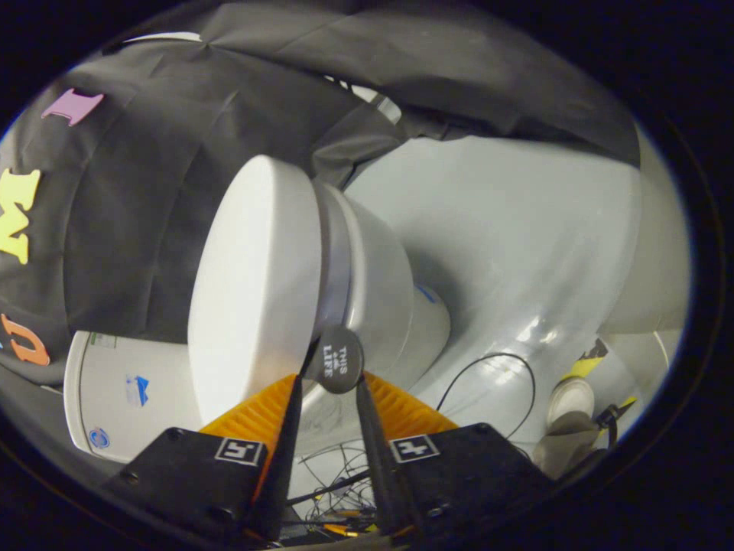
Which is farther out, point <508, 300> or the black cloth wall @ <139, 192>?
black cloth wall @ <139, 192>
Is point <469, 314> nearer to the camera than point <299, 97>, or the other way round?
point <469, 314>
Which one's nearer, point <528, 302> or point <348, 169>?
point <528, 302>
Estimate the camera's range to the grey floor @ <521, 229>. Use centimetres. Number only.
39.6
